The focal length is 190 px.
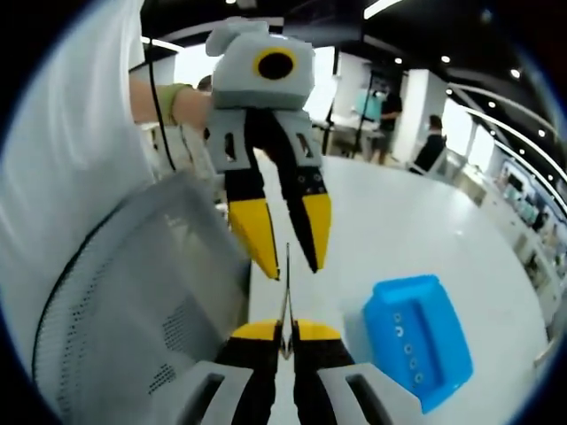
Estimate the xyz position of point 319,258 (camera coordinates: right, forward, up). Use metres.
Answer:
(0.021, 0.118, -0.020)

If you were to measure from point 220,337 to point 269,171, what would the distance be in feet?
1.423

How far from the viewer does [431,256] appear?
12.41 inches

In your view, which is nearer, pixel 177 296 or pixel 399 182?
pixel 177 296

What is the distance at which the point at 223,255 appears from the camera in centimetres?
23.6

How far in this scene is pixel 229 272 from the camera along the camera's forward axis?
0.785ft

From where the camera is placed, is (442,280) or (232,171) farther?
(442,280)

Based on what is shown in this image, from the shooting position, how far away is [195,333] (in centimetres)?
17.0

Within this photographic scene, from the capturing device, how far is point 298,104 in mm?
131

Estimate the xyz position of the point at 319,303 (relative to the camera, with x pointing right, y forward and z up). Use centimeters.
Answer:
(4.3, 22.8, -9.9)

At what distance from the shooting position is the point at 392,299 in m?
0.225

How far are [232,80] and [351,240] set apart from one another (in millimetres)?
305

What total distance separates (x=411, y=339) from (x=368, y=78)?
2.045m

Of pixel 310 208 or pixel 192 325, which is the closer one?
pixel 310 208

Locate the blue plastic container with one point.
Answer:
(439, 309)

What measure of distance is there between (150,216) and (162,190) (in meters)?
0.028

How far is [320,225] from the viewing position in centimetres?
11.9

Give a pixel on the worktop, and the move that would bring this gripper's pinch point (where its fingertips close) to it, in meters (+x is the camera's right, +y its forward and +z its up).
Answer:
(417, 222), offset (0.338, 0.281, 0.073)

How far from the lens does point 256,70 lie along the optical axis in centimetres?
9.4
